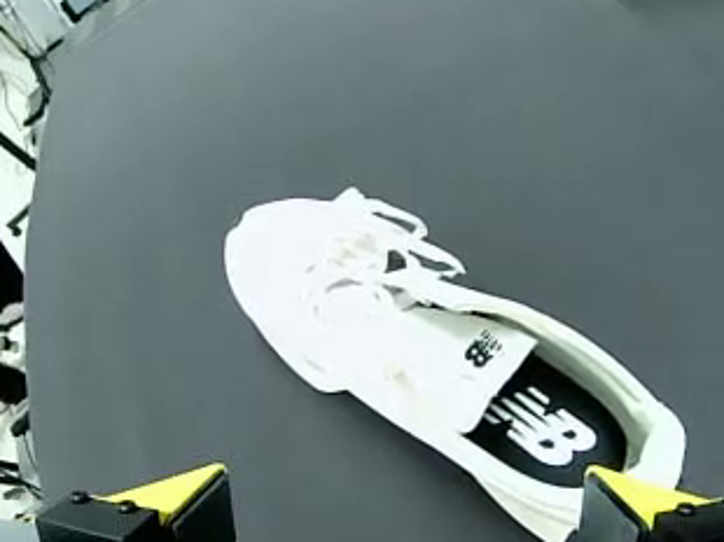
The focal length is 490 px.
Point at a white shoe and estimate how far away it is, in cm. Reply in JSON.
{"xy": [339, 281], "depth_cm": 24.0}
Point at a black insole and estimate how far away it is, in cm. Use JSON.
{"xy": [543, 428], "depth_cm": 23.5}
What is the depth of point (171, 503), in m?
0.088
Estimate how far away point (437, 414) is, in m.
0.199
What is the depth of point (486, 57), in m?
0.381
